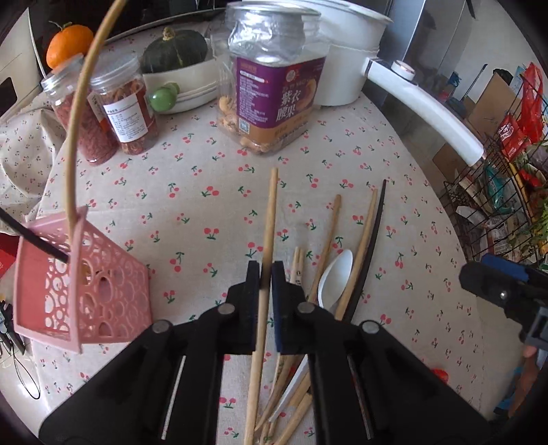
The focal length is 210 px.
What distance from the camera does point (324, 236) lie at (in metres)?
0.20

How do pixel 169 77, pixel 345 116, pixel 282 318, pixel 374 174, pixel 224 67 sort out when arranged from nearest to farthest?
pixel 282 318
pixel 224 67
pixel 169 77
pixel 374 174
pixel 345 116

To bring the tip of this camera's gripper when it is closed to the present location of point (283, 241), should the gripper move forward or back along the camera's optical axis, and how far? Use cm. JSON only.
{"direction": "forward", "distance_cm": 5.9}

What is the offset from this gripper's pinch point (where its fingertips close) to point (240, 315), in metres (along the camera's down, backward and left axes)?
(0.005, 0.054, 0.009)

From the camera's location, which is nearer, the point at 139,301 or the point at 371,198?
the point at 139,301

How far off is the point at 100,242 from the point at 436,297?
0.31 metres

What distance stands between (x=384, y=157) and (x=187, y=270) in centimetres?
28.2

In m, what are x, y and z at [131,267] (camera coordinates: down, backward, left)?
(0.040, -0.134, 0.101)

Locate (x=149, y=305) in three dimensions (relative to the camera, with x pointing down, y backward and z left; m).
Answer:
(0.077, -0.148, 0.098)

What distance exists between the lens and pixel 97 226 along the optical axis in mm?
174

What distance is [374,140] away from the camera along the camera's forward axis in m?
0.27

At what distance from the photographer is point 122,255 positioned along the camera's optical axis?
4.87 inches

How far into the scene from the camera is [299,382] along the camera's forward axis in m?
0.13

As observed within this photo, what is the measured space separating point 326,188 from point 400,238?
103mm

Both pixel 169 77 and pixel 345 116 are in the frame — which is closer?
pixel 169 77

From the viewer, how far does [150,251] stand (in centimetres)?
17.2

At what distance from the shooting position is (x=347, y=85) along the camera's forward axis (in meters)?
0.25

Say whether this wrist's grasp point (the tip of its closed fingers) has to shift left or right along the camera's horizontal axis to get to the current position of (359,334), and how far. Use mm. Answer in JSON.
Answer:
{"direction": "right", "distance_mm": 34}

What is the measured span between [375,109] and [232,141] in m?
0.28

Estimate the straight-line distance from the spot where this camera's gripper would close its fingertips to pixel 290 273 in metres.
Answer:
0.05

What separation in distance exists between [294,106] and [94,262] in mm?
215

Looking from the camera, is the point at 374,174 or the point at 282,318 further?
the point at 374,174

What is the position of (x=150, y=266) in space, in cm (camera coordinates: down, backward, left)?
(4.6, -16.7, 10.4)

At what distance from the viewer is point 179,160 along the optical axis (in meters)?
0.22

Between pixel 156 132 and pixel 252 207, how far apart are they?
163mm

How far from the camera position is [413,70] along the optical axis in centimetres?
17.8

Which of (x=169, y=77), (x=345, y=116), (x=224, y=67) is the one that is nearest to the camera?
(x=224, y=67)
